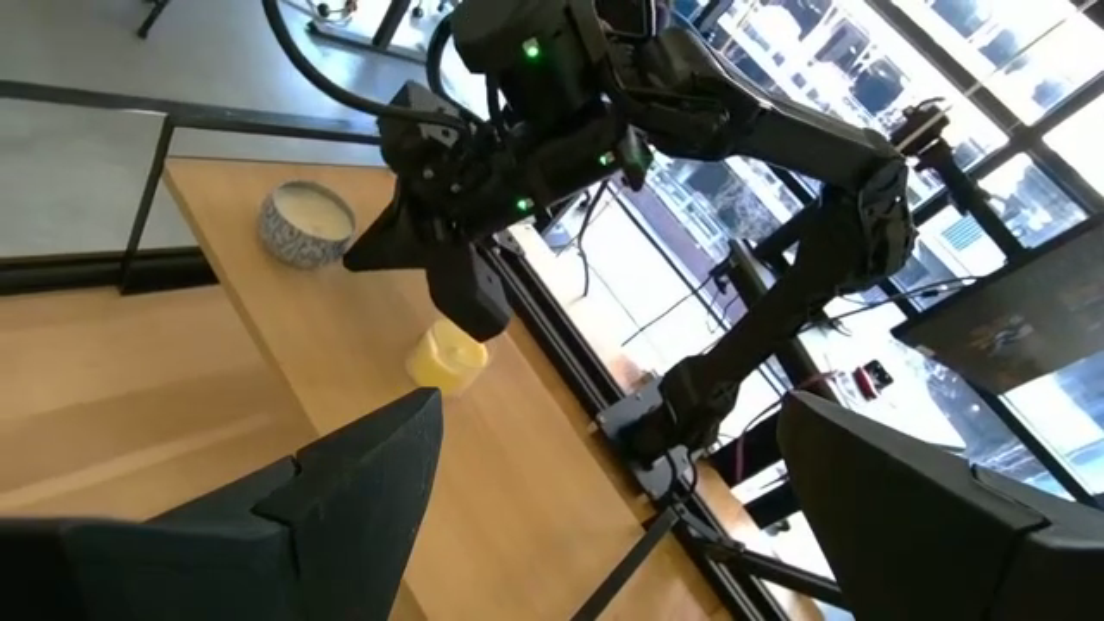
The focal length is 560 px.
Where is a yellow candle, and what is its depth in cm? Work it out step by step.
Location: (447, 359)
Edges: (418, 342), (474, 380)
Apparent size = √((474 - 418)² + (380 - 342)²) = 68 px
Actual size ≈ 4.6 cm
Distance from the camera = focal length · actual size / apparent size = 560 · 4.6 / 68 = 37.9 cm
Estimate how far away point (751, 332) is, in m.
0.598
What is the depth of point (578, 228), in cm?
290.4
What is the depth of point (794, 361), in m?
0.991
